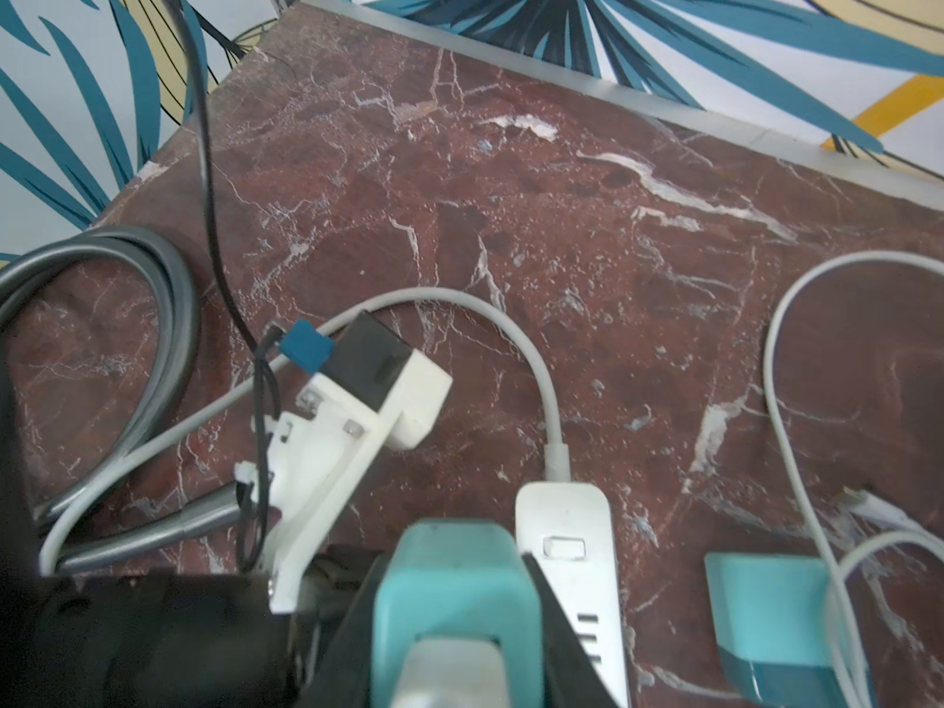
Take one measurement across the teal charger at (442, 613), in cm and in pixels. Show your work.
Real size ≈ 2.5 cm
Edge pixels: (374, 613), (541, 613)
Apparent size = 541 - 374 = 167 px
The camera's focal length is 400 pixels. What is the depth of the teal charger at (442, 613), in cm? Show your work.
Depth = focal length * real size / apparent size = 400 * 2.5 / 167 = 6.0 cm
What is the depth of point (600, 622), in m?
0.16
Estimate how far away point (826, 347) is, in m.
0.20
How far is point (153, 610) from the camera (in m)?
0.10
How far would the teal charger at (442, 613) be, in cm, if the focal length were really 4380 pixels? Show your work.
Depth = focal length * real size / apparent size = 4380 * 2.5 / 167 = 65.6 cm
